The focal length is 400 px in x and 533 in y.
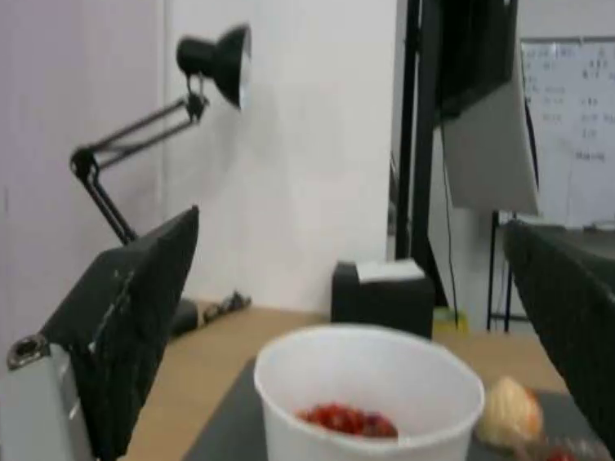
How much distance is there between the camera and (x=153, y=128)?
0.94 m

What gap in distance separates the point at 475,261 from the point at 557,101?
3.256ft

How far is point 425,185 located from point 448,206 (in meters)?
1.95

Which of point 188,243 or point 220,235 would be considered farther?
point 220,235

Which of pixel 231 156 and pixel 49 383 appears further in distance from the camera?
pixel 231 156

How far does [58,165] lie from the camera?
37.76 inches

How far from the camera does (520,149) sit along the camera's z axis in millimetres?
1680

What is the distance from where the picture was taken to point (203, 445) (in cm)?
45.9

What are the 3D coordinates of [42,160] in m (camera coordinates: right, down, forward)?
(-0.632, -0.126, 0.961)

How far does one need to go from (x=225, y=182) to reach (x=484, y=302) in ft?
8.39

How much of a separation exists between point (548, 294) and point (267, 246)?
0.85 m

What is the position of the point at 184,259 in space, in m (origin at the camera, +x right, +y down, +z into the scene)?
(-0.036, 0.006, 0.118)

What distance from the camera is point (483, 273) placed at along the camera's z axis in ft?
9.57

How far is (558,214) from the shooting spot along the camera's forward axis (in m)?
2.68

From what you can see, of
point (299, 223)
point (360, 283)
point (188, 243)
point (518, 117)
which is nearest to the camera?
point (188, 243)

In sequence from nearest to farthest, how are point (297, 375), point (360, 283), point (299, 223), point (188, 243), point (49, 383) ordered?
point (49, 383), point (188, 243), point (297, 375), point (360, 283), point (299, 223)

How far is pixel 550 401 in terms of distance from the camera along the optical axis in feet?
1.91

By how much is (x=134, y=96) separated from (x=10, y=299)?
20.04 inches

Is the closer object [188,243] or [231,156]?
[188,243]

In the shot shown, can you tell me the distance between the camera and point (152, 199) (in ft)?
3.04

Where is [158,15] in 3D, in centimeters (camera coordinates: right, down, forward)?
(-33.4, -36.4, 90.1)

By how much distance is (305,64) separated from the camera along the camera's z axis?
0.89 meters

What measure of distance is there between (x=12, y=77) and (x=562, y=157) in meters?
3.01
